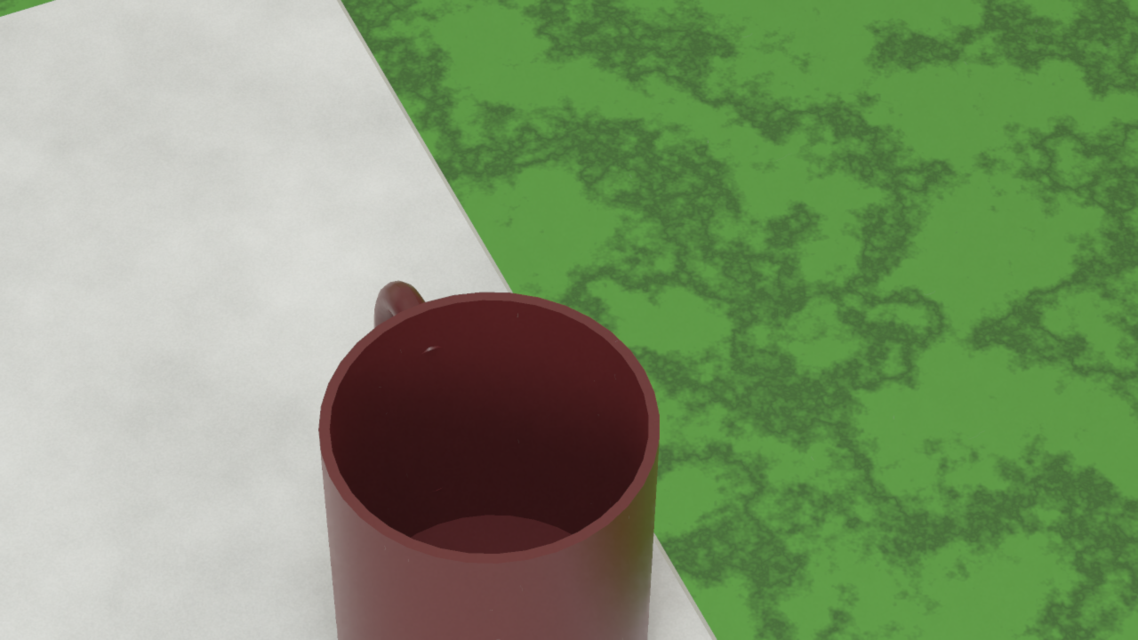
Need depth of point (484, 520) from the camera. (in millimetres) Format: JSON
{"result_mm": 873}
Is the separation between point (436, 288) and the camera under 750 millimetres? Format: JSON
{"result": false}
Distance of the mug at (489, 474) from the lens? (in millimetres) Format: JSON
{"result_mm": 858}
Along the viewing direction, how far away is point (1036, 300)? (in millimetres) Format: JSON
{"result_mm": 1867}
Give the depth of point (444, 460) relative to the camera. (in millimetres) Format: JSON
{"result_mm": 848}
Of point (987, 260) and point (468, 545), which one is farther from the camera? Format: JSON
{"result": "point (987, 260)"}
how far apart the mug at (489, 474) and point (1036, 300)
(in millimetres) Format: JSON
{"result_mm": 1063}
